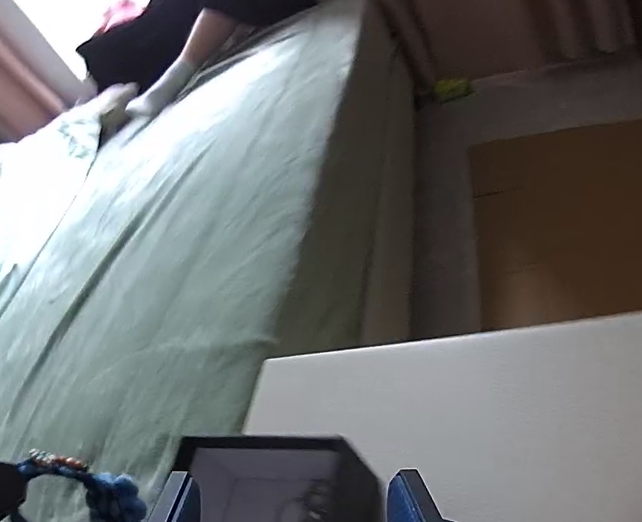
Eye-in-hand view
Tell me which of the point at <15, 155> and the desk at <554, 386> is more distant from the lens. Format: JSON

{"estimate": "point at <15, 155>"}

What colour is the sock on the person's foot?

Light grey or white

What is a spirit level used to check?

It checks whether a surface is perfectly horizontal or vertical.

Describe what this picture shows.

A bedroom seen from a gripper's camera, with a person's legs on a pale green bed, a white surface and an open dark-edged box in front, and a flat brown sheet on the floor.

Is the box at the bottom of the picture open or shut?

The box is open, so you can see inside it.

